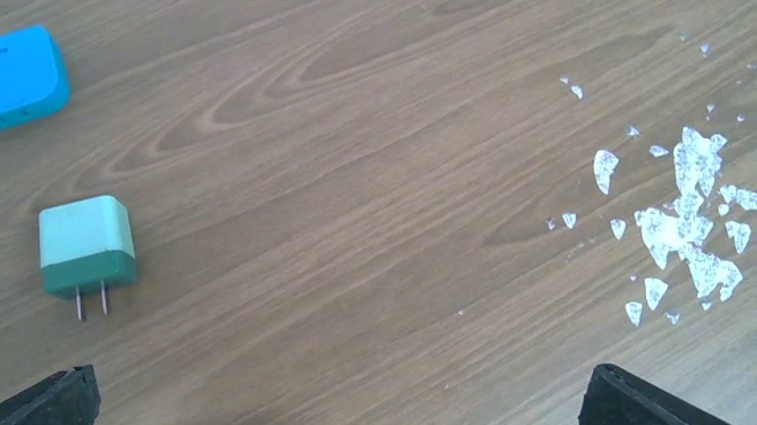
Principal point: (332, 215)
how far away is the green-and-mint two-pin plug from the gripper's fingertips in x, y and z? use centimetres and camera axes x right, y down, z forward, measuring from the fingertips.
[-12.4, -2.4, 16.4]
